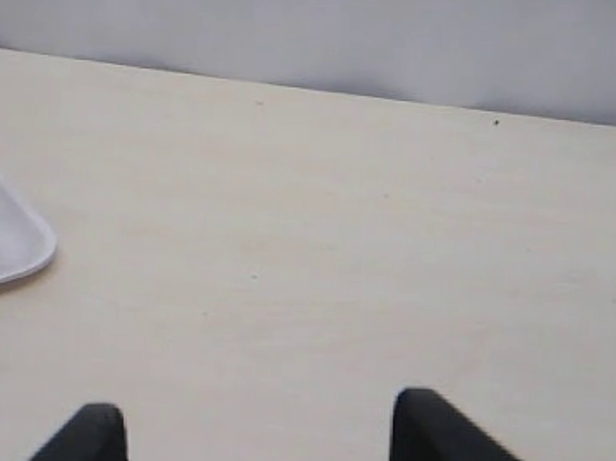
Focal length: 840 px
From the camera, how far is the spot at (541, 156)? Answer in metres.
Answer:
0.649 m.
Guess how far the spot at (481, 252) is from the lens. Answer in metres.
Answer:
0.521 m, roughly.
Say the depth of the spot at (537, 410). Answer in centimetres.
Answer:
I'd estimate 40.8 cm.
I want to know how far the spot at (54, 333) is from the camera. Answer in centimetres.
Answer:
The depth is 40.0 cm.
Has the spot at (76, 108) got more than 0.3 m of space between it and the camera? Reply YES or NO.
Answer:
YES.
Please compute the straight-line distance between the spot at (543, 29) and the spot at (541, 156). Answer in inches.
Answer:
4.2 in
